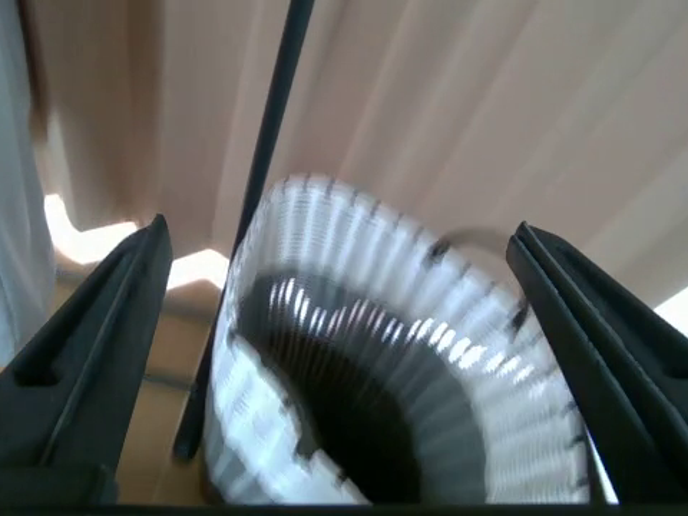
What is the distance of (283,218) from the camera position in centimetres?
68.2

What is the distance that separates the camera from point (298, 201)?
67.8 centimetres

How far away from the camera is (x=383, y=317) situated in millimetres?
731

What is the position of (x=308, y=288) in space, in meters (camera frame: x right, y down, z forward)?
(-0.059, 0.051, 0.774)

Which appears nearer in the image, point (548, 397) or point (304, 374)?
point (548, 397)

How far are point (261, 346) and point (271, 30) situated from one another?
50.0 centimetres

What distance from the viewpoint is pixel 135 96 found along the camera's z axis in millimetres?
744

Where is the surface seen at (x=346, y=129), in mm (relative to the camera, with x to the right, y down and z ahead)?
(3, -209, 763)

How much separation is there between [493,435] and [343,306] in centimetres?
29.4

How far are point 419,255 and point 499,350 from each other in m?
0.155

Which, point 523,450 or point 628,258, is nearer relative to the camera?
point 523,450

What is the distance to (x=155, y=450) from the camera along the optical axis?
76.7 cm

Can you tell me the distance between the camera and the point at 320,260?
2.412 feet

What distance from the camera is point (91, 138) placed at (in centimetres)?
78.8

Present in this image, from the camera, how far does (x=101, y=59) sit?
2.256 ft

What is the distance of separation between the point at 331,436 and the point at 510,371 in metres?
0.368

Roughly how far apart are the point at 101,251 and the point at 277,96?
64.6 centimetres

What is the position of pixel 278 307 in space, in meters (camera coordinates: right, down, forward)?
(-0.112, 0.085, 0.793)

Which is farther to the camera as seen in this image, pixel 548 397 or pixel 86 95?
pixel 86 95

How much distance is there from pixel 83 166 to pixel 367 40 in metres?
0.556

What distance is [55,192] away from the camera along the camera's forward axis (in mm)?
856
